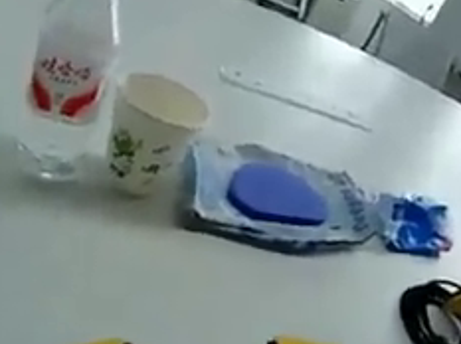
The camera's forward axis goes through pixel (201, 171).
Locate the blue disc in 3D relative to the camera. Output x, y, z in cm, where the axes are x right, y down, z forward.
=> 5.8, 3.0, 38.1
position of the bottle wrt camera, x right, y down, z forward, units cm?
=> -7.7, -6.6, 24.4
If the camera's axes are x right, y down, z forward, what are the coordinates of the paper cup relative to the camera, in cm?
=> -3.5, -0.8, 29.8
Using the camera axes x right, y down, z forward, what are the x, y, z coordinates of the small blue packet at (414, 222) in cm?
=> 26.6, 7.7, 46.8
